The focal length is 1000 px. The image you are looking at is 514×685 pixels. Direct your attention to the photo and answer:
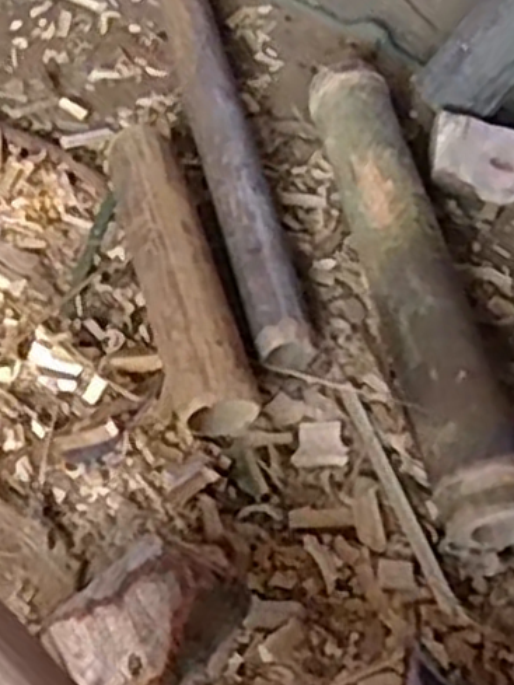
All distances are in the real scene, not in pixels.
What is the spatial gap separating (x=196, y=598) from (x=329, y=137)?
0.405m

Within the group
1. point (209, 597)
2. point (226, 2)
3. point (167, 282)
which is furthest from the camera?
point (226, 2)

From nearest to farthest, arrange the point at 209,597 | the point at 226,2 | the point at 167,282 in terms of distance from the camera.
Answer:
the point at 209,597
the point at 167,282
the point at 226,2

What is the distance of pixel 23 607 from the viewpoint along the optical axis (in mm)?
618

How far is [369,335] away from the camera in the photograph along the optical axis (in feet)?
2.493

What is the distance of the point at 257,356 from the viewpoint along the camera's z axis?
0.711 m

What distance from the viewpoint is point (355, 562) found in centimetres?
66.3

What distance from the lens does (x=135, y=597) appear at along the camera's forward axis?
0.567 m

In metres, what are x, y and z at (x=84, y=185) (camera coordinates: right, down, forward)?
(-0.141, -0.128, 0.806)

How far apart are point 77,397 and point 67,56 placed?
1.202 feet

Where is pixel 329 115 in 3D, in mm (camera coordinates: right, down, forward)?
(60, -188, 819)

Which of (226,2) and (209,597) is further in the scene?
(226,2)

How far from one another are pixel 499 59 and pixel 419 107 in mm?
86

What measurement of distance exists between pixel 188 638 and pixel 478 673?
0.607 ft

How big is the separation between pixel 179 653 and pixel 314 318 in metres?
0.278

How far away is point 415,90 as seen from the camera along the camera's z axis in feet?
2.937

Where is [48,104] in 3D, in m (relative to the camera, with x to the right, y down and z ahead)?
(-0.185, -0.211, 0.863)

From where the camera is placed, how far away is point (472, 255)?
2.687ft

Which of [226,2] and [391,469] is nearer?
[391,469]

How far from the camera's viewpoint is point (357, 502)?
2.245ft

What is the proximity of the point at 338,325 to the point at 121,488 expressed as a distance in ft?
0.677

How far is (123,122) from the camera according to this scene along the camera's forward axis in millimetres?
859

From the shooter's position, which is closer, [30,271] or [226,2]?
[30,271]
